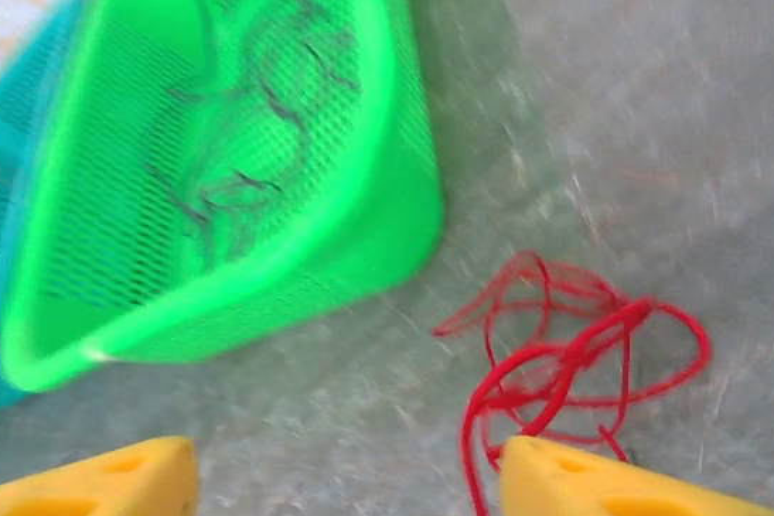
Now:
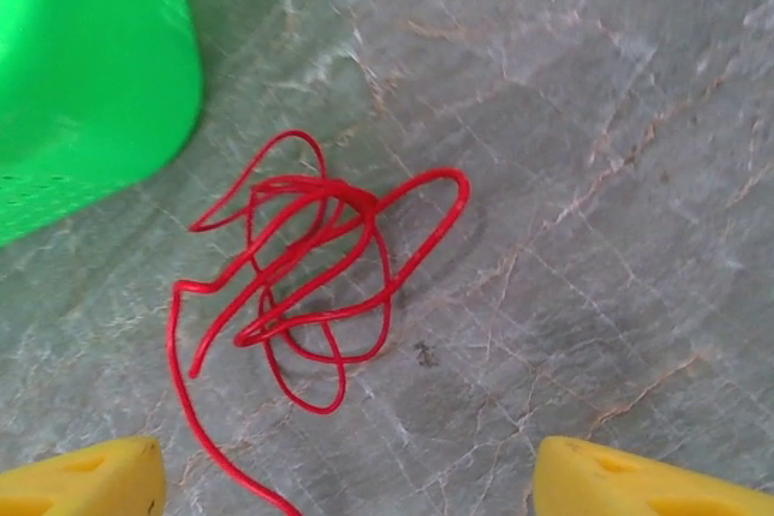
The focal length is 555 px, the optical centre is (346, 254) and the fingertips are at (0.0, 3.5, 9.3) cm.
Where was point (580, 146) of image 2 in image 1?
out of view
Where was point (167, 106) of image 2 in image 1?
[418, 233]
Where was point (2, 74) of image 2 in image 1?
[347, 212]
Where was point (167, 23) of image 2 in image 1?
[425, 173]
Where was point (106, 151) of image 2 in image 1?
[370, 265]
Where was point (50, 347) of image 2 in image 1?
[297, 415]
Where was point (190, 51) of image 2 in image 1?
[436, 192]
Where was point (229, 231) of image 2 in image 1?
[458, 335]
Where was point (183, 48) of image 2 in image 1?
[432, 191]
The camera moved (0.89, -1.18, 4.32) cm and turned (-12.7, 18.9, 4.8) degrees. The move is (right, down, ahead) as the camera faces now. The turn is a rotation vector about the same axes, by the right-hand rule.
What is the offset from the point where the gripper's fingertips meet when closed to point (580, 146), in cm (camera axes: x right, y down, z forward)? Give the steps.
Match in image 1: out of view, so can't triangulate
Depth by eye ≈ 15.2 cm
Right of the camera = (x - centre x) * depth / focal length = (580 - 346) * 15.2 / 555 = 6.4 cm
Down from the camera = (y - centre y) * depth / focal length = (146 - 254) * 15.2 / 555 = -3.0 cm
From the fingertips = (right, down, depth) - fingertips = (6.4, -3.0, 15.2) - (0.0, 3.5, 9.3) = (6.4, -6.5, 5.9) cm
Is that point where the fingertips would close? no
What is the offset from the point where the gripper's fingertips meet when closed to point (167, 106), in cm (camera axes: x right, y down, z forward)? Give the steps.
Match in image 1: (418, 233)
Lens distortion: small
Corrected for the turn = (418, 233) rotated by (12.7, -18.9, -4.8) degrees = (224, 106)
Parallax in x = 224 - 167 = 57 px
Pixels from centre = 224 - 346 = -122 px
Depth = (focal length * move right - pixels from centre * move ahead) / parallax = (555 * 0.89 - (-122) * 4.32) / 57 = (493.95 - (-527.04)) / 57 = 1020.99 / 57 = 17.9 cm
Right of the camera = (x - centre x) * depth / focal length = (167 - 346) * 17.9 / 555 = -5.8 cm
Down from the camera = (y - centre y) * depth / focal length = (106 - 254) * 17.9 / 555 = -4.8 cm
From the fingertips = (right, down, depth) - fingertips = (-5.8, -4.8, 17.9) - (0.0, 3.5, 9.3) = (-5.8, -8.3, 8.6) cm
Is that point where the fingertips would close? no
